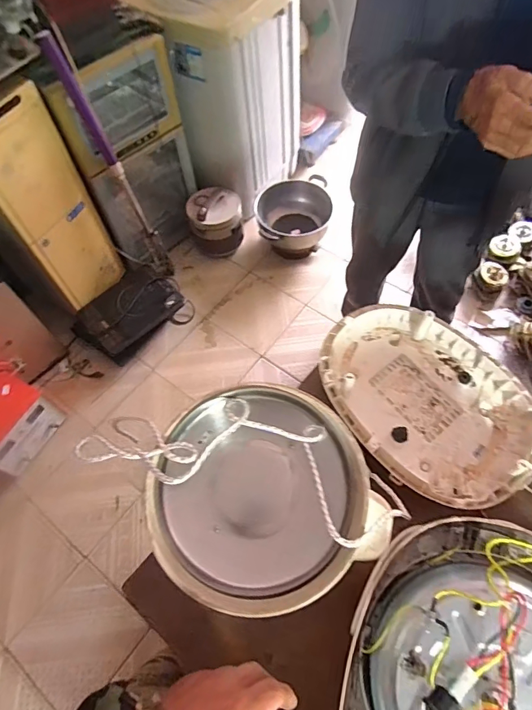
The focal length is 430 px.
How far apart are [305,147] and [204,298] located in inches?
35.74

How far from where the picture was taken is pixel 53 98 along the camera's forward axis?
1179 millimetres

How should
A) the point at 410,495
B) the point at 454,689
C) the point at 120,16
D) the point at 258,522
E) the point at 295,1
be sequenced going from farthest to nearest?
the point at 295,1, the point at 120,16, the point at 410,495, the point at 258,522, the point at 454,689

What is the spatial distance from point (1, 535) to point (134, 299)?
0.858 meters

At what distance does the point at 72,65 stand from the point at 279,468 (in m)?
1.220

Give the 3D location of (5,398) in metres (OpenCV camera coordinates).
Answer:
(-0.788, 0.133, 1.309)

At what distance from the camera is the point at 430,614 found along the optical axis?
419 millimetres

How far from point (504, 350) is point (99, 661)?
1.660 metres

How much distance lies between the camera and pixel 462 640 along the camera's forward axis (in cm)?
40.1

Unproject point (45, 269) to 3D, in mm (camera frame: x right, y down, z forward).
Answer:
(-699, -269, 1368)

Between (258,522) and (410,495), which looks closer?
(258,522)

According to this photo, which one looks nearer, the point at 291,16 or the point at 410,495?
the point at 410,495

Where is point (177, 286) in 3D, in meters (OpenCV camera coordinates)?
(-0.349, -0.270, 1.696)

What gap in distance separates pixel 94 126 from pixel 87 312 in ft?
1.967

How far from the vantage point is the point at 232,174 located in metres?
1.715

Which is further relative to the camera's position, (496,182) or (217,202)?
(217,202)

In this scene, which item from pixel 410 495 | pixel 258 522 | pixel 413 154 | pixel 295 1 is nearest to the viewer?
pixel 258 522

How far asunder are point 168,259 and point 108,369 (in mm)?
500

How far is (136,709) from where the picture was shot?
33.7 cm

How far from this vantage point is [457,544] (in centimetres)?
51.6

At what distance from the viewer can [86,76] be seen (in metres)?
1.179

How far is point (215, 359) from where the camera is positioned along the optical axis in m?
1.609

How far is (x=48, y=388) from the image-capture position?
156.2 centimetres
